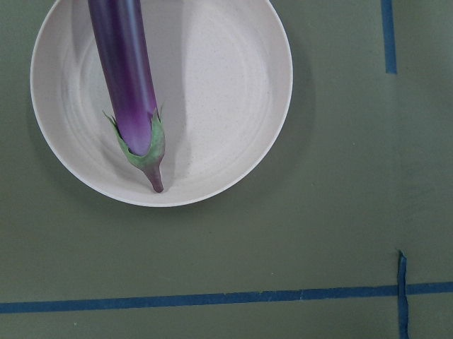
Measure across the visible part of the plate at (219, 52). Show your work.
True size ≈ 22.2 cm
Edge pixels: (32, 103), (289, 103)
Apparent size = 289 - 32 = 257 px
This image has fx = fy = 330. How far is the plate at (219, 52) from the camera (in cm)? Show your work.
Distance = focal length × true size / apparent size = 330 × 22.2 / 257 = 28.5 cm
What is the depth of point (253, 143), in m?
0.298
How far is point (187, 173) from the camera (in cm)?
30.6
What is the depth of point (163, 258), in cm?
31.1
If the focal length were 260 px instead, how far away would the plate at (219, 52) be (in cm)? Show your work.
Distance = focal length × true size / apparent size = 260 × 22.2 / 257 = 22.5 cm
